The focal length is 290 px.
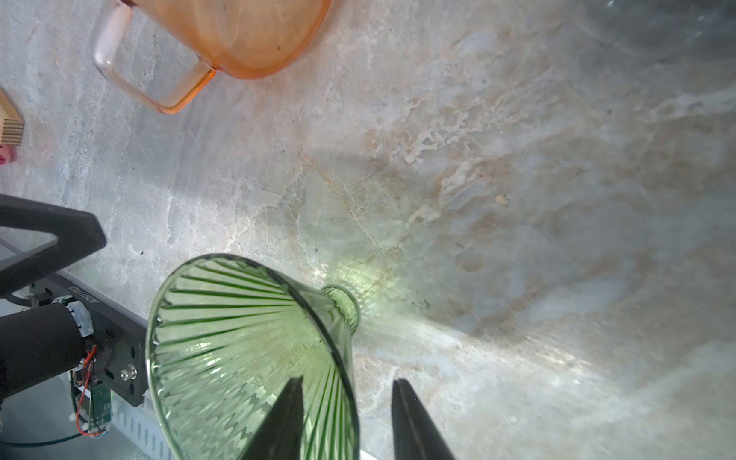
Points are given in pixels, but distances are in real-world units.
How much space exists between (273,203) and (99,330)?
0.747ft

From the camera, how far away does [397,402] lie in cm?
8.5

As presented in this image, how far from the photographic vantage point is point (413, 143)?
0.472 feet

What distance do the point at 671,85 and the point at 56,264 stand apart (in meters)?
0.245

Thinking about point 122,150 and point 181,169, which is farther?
point 122,150

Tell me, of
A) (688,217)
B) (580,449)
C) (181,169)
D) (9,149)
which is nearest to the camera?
(688,217)

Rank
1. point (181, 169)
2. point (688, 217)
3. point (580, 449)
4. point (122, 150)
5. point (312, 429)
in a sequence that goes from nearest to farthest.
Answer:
1. point (312, 429)
2. point (688, 217)
3. point (580, 449)
4. point (181, 169)
5. point (122, 150)

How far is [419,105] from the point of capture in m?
0.141

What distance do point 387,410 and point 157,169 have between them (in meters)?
0.229

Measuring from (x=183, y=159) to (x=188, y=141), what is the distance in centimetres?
1.3

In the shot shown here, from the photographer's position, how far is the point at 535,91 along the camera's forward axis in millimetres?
125

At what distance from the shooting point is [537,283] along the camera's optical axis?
13.3cm

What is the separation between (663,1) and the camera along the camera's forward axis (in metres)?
0.108

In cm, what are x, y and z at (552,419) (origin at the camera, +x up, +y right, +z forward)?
(-8.1, 8.4, 13.7)

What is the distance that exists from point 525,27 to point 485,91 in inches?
1.01

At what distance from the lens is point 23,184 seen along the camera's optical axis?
0.292 m

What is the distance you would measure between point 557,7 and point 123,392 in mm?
395

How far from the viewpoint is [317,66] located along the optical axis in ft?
0.512

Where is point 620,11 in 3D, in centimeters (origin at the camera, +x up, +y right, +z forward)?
(7.5, 9.1, 11.2)

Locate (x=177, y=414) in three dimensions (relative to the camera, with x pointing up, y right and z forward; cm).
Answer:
(-7.4, -8.1, 11.6)

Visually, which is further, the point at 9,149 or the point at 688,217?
the point at 9,149

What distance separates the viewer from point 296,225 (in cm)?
17.4

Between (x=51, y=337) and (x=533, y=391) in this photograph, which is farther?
(x=51, y=337)
